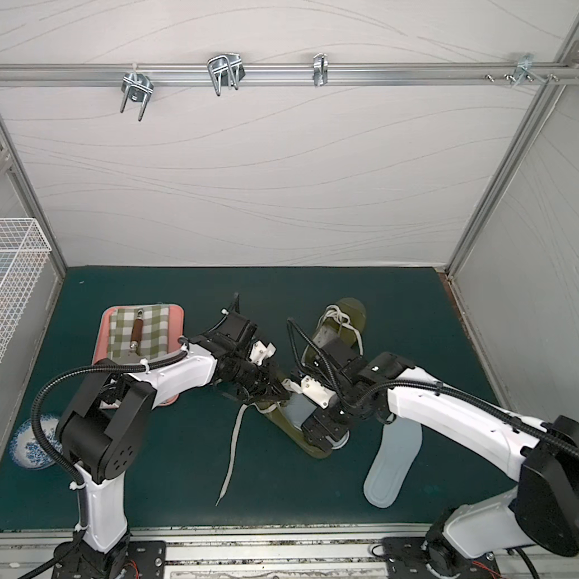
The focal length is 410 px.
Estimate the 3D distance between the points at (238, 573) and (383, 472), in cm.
34.8
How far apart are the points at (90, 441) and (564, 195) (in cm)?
101.3
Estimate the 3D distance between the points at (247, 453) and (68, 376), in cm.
51.3
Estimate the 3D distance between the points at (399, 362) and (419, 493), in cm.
38.9
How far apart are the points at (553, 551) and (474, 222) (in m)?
0.886
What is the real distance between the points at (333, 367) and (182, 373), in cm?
25.1
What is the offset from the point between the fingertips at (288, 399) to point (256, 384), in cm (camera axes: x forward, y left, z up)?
-6.8, 7.2, 4.4
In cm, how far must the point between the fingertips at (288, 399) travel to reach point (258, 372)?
11.2
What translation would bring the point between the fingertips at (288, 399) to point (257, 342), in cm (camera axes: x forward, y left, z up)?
0.9, 6.6, 12.2
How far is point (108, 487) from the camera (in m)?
0.548
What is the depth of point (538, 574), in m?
0.730
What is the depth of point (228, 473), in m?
0.851
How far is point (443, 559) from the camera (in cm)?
65.9
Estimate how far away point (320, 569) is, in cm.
74.6
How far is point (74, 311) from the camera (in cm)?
113.8
